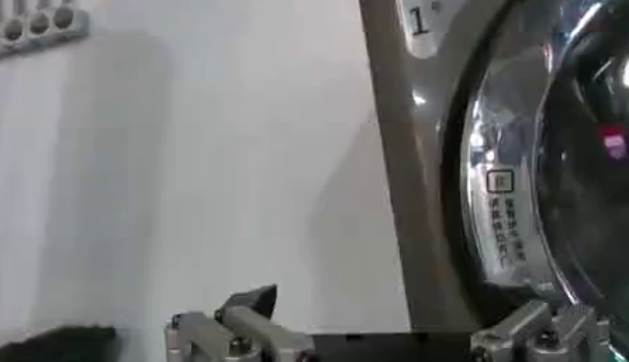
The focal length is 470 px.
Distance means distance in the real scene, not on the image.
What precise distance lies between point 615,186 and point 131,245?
4.330ft

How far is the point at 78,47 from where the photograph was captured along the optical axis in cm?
157.4

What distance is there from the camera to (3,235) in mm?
1569

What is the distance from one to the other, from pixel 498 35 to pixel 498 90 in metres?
0.070

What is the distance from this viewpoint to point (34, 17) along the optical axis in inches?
62.38

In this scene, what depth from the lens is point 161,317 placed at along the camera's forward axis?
138.9cm

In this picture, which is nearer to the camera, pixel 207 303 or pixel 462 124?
pixel 462 124

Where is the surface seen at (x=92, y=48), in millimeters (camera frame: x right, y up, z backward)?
(-704, 422, -1558)

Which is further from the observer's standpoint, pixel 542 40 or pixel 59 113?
pixel 59 113

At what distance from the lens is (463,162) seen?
435 millimetres

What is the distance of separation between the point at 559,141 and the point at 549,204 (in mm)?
69

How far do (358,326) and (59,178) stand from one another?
1.038 m

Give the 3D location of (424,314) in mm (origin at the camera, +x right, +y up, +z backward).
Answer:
(118, -143, -486)

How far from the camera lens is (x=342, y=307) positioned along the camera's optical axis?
124.7 centimetres

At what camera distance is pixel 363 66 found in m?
1.299

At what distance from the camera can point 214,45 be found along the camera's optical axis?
1435mm

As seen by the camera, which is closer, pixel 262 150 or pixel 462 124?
pixel 462 124

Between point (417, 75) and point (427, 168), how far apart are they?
102 mm

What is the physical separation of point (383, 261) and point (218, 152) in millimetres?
573

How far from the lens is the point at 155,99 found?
147.2cm

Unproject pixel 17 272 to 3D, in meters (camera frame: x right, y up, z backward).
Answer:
(-0.921, -0.287, -1.539)
